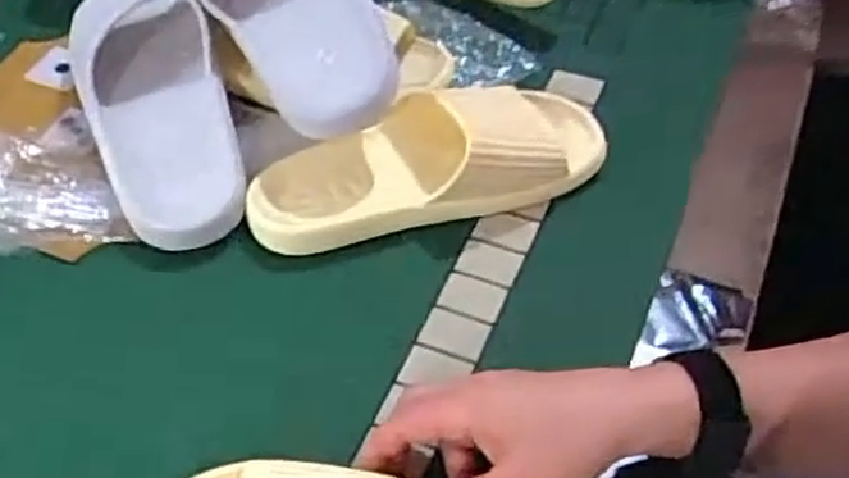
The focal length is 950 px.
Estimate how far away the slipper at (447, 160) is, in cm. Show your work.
Edges: (246, 202), (600, 124)
Actual size across the view ≈ 25.0 cm
Size in the image = sqrt((600 - 246)^2 + (202 - 124)^2) = 362 px
Depth = focal length * actual size / size in the image = 950 * 25.0 / 362 = 65.6 cm
